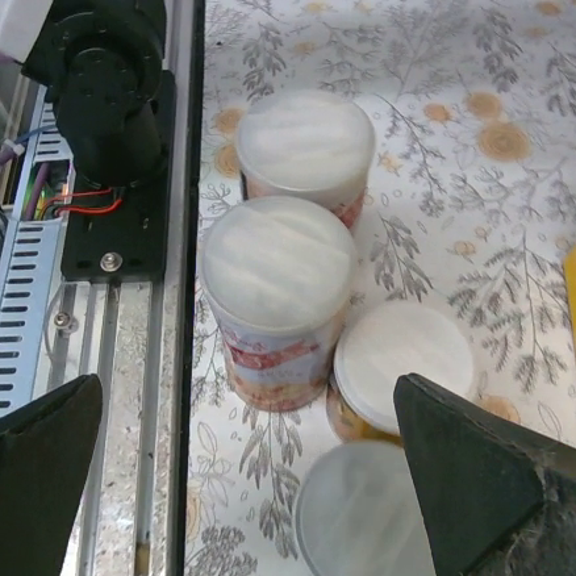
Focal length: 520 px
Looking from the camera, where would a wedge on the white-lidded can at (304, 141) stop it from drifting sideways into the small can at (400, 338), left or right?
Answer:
right
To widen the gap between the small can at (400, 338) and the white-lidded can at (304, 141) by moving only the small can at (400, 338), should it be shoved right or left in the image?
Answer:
right
